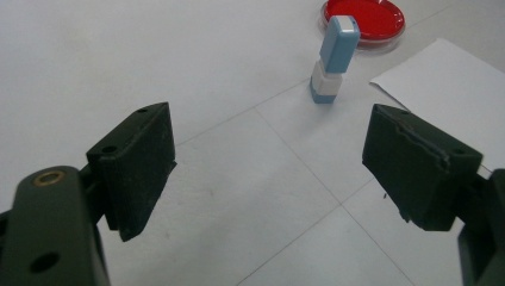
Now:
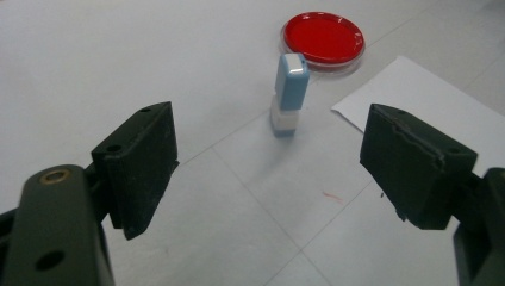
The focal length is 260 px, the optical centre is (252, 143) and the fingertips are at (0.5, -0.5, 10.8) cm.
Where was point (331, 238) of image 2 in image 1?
[370, 196]
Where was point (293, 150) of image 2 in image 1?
[333, 115]
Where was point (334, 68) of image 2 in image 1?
[373, 45]
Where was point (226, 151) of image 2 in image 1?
[268, 112]
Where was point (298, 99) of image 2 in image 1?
[344, 62]
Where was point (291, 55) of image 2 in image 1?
[341, 17]
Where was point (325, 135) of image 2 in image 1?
[364, 104]
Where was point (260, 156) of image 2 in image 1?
[300, 119]
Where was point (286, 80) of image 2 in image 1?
[337, 39]
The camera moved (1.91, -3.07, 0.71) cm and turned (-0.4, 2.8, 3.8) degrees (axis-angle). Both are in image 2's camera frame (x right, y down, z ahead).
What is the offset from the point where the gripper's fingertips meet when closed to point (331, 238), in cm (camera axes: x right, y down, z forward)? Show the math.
In image 1: (370, 196)
Lens distortion: small
With the camera's turn undone = (370, 196) rotated by (0.4, -2.8, -3.8) degrees = (358, 186)
Parallax in y = 186 − 238 = -52 px
Pixels from centre = 186 − 143 = 43 px
Depth = (focal length × move down − pixels from centre × move ahead) ÷ parallax = (260 × (-3.07) − 43 × 0.71) ÷ (-52) = (-798.2 − 30.53) ÷ (-52) = -828.73 ÷ (-52) = 15.9 cm
Right of the camera = (x − centre x) × depth ÷ focal length = (331 − 252) × 15.9 ÷ 260 = 4.8 cm
Down from the camera = (y − centre y) × depth ÷ focal length = (238 − 143) × 15.9 ÷ 260 = 5.8 cm
Offset = (right, down, depth) − fingertips = (4.8, 5.8, 15.9) − (0.5, -0.5, 10.8) = (4.3, 6.3, 5.1) cm
Between the fingers? no
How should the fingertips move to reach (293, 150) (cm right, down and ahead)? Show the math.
In image 1: (333, 115)
Lens distortion: small
With the camera's turn undone = (333, 115) rotated by (0.4, -2.8, -3.8) degrees = (317, 109)
Parallax in y = 109 − 150 = -41 px
Pixels from centre = 109 − 143 = -34 px
Depth = (focal length × move down − pixels from centre × move ahead) ÷ parallax = (260 × (-3.07) − (-34) × 0.71) ÷ (-41) = (-798.2 − (-24.14)) ÷ (-41) = -774.06 ÷ (-41) = 18.9 cm
Right of the camera = (x − centre x) × depth ÷ focal length = (293 − 252) × 18.9 ÷ 260 = 3.0 cm
Down from the camera = (y − centre y) × depth ÷ focal length = (150 − 143) × 18.9 ÷ 260 = 0.5 cm
Offset = (right, down, depth) − fingertips = (3.0, 0.5, 18.9) − (0.5, -0.5, 10.8) = (2.5, 1.0, 8.1) cm
Between the fingers? no
